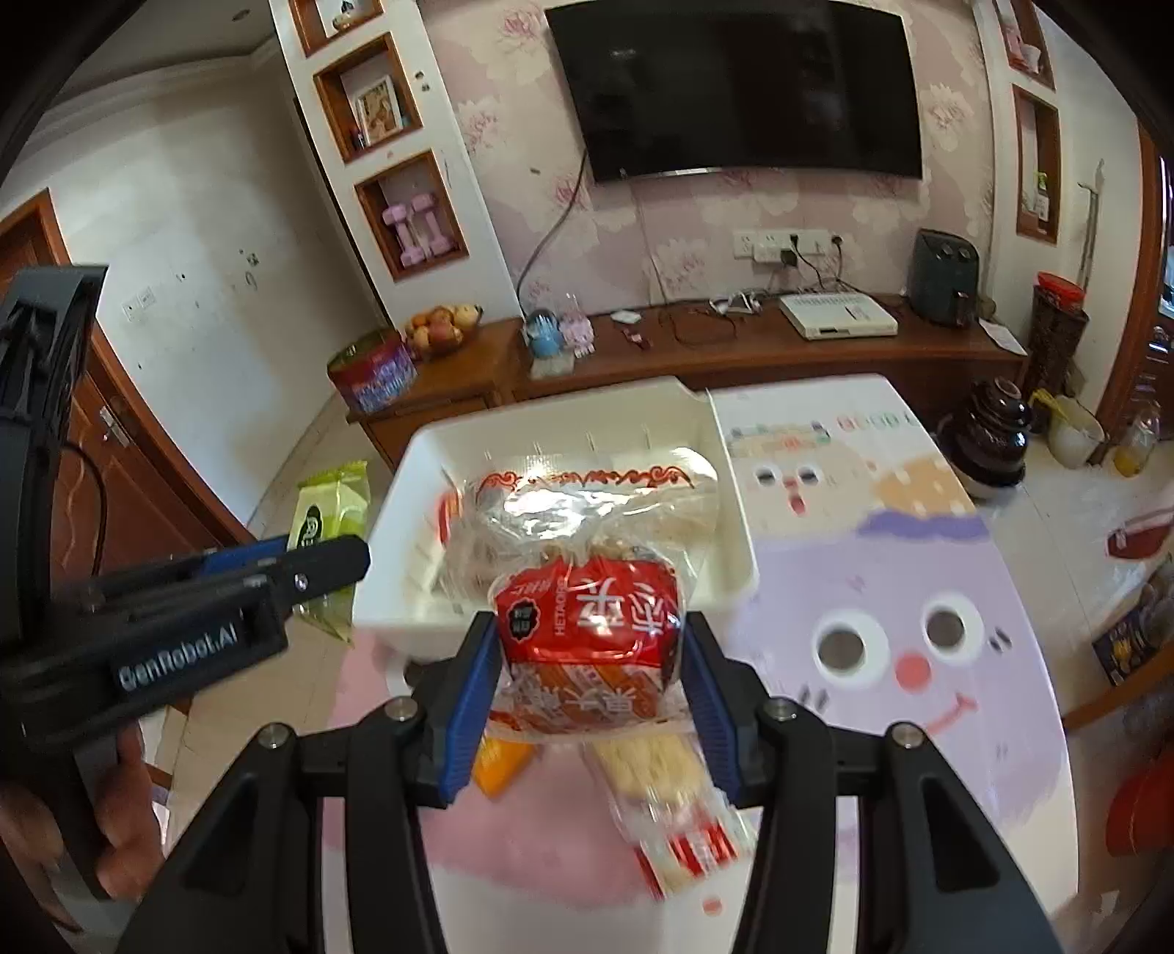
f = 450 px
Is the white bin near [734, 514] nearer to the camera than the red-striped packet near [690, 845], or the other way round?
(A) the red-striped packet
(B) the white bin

A

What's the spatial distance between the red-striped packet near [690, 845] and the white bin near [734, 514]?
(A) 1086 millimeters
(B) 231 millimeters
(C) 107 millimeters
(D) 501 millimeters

B

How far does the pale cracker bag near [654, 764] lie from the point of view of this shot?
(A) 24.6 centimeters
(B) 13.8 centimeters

A

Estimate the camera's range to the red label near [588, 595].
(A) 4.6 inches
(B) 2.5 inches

A

